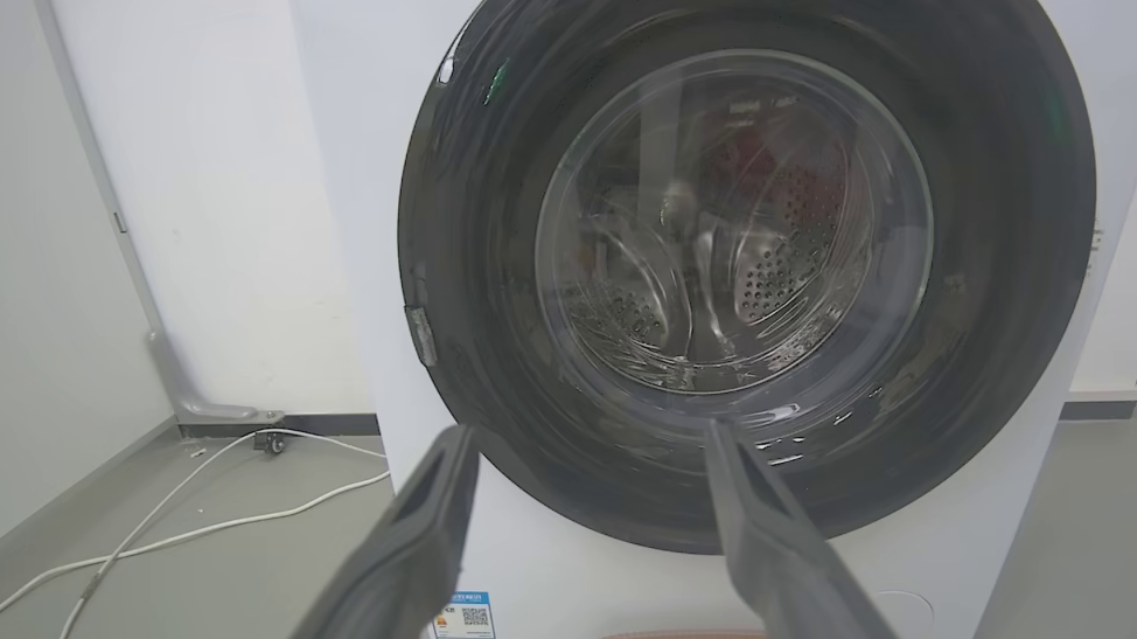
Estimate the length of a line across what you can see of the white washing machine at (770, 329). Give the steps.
Real span: about 58.5 cm
Opposite edges: (363, 329), (1086, 329)
Span in pixels = 1086 - 363 = 723 px
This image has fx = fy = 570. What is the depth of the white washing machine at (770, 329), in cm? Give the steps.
Distance = focal length * real span / span in pixels = 570 * 58.5 / 723 = 46.1 cm
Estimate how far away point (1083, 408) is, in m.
1.135
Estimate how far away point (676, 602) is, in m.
0.596
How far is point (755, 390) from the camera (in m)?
0.525
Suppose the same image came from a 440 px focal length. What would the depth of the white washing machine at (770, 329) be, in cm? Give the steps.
Distance = focal length * real span / span in pixels = 440 * 58.5 / 723 = 35.6 cm
